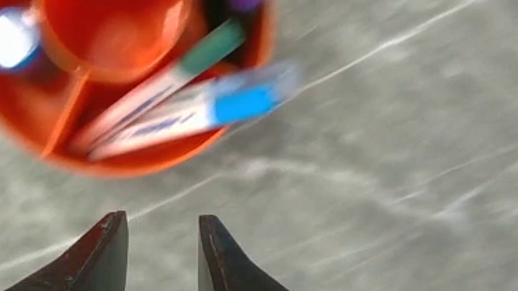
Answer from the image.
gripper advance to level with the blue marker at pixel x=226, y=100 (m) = 0.094
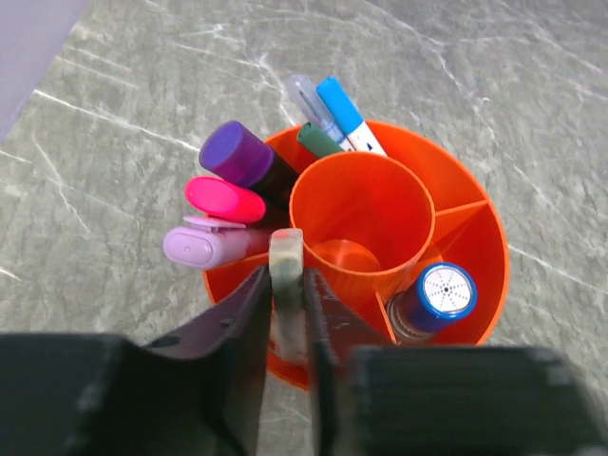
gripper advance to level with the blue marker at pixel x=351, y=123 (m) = 0.087
